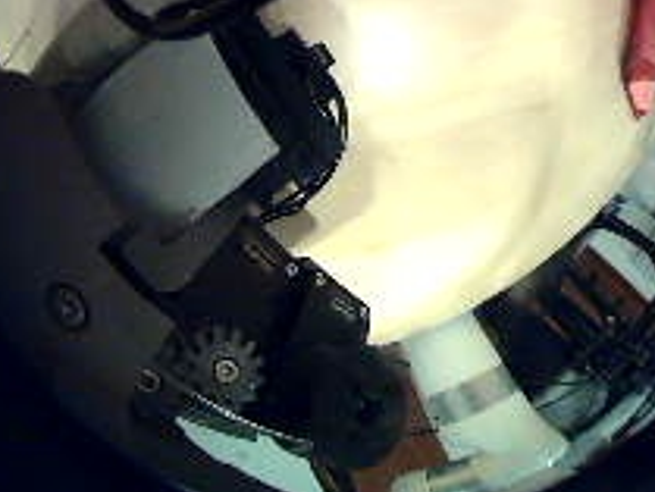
So how far away from us is the point at column 424, row 133 in this picture? -> Around 0.078 metres.
how about the point at column 340, row 233, is it farther than 0.2 metres from the camera
True or false? -> False.
the depth at the point at column 355, row 29? -> Around 0.046 metres.
Please estimate how far the point at column 540, row 111 lies from the point at column 534, row 130. -> Around 0.011 metres.
The point at column 496, row 117 from the point at column 424, row 133, distance? -> Around 0.037 metres.
